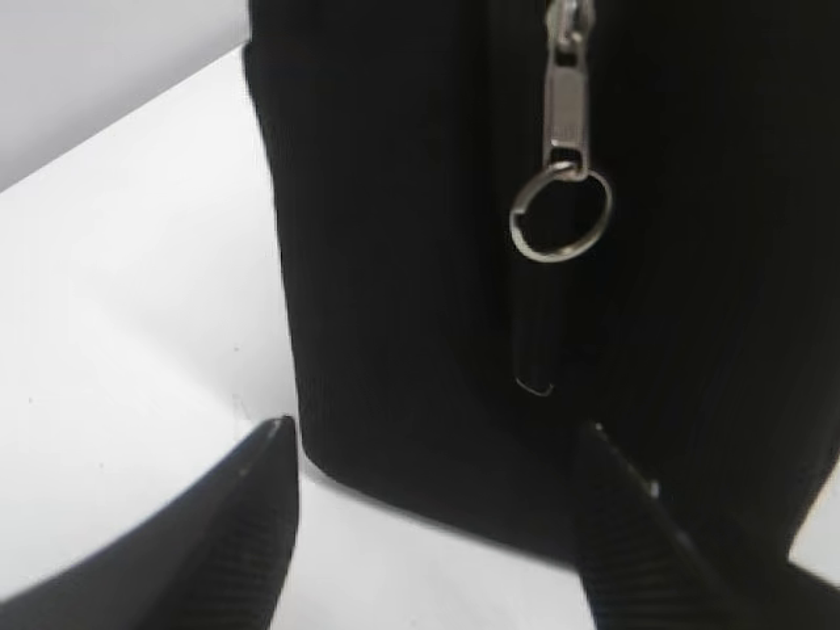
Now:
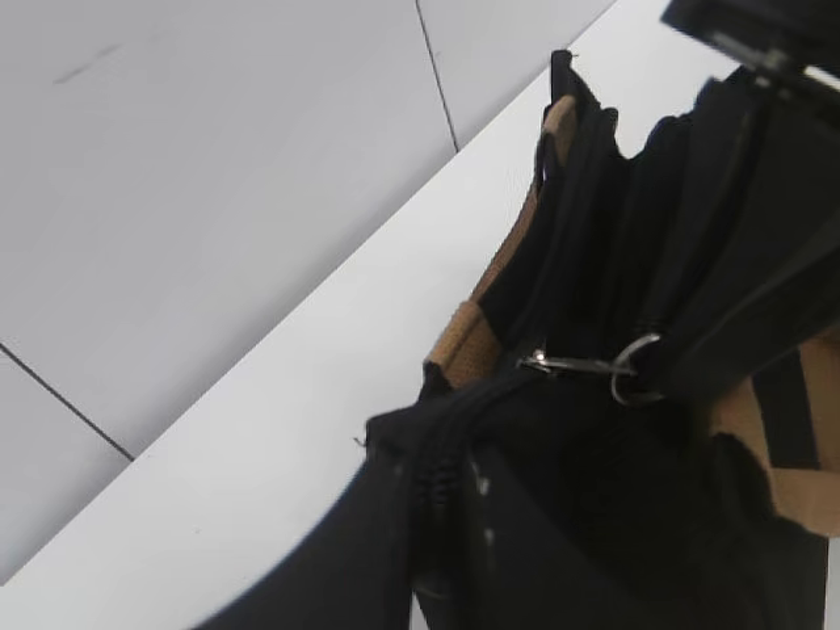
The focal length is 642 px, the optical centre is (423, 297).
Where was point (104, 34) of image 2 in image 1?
out of view
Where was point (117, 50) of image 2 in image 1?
out of view
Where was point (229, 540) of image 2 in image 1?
out of view
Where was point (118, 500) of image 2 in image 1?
out of view
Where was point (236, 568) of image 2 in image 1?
out of view
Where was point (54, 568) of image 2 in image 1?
out of view
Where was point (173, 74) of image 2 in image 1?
out of view
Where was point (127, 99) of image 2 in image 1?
out of view
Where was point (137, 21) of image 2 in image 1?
out of view
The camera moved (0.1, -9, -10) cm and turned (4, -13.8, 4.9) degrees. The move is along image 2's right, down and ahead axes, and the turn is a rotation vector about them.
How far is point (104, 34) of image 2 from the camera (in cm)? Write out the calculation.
In image 1: out of view, so can't triangulate
Estimated depth ≈ 34.4 cm
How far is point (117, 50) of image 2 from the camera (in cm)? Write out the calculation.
In image 1: out of view, so can't triangulate
Estimated depth ≈ 35.2 cm
